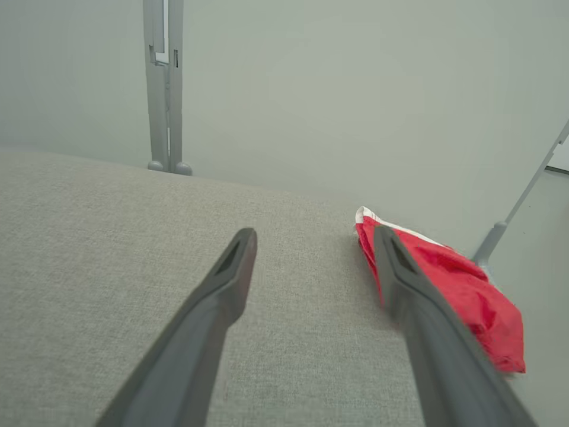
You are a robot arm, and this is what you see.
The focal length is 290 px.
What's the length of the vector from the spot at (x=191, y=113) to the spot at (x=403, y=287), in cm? 72.9 cm
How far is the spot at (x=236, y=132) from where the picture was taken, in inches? 28.8 in
